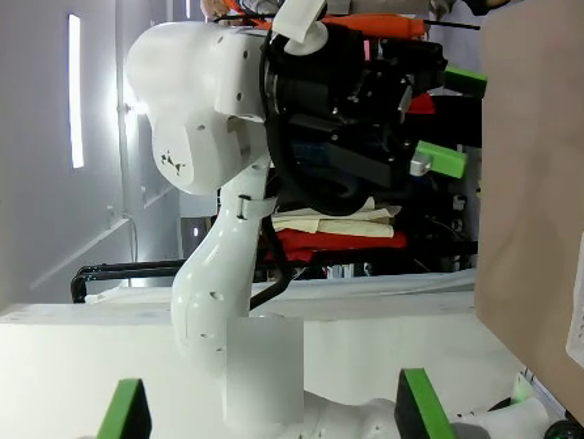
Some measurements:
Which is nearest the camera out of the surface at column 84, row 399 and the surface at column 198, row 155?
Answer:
the surface at column 198, row 155
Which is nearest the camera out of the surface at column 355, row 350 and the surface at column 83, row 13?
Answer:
the surface at column 355, row 350
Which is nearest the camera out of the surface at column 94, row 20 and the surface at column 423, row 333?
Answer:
the surface at column 423, row 333
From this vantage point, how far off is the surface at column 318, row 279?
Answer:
2.35 m
